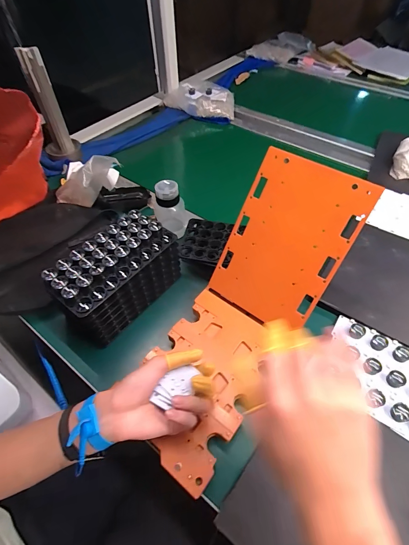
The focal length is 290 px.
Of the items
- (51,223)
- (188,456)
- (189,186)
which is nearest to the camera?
(188,456)

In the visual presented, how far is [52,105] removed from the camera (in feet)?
2.292

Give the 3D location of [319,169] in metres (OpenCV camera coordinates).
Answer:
(0.152, -0.136, 0.390)

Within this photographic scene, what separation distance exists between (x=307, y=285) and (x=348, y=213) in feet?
0.356

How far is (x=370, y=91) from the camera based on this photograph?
110.5cm

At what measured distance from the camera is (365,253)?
562 mm

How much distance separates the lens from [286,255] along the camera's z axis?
0.425m

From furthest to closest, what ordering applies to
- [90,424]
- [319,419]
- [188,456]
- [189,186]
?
[189,186] → [188,456] → [90,424] → [319,419]

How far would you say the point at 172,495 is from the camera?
50.0 cm

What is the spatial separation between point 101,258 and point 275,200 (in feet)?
0.882

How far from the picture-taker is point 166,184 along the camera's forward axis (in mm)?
548

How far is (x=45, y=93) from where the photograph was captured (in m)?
0.677

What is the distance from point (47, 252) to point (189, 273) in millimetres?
269

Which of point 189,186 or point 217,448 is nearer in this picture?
point 217,448

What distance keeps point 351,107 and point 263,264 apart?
41.26 inches

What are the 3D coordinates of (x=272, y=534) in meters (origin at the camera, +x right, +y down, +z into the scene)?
(0.076, 0.296, 0.332)

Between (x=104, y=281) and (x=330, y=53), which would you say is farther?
(x=330, y=53)

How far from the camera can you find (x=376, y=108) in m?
1.113

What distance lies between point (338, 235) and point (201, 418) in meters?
0.299

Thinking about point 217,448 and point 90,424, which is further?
point 217,448

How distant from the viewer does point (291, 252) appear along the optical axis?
0.422 m

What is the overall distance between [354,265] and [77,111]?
3.948 feet

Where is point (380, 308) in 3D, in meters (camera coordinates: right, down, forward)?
(0.305, 0.063, 0.511)
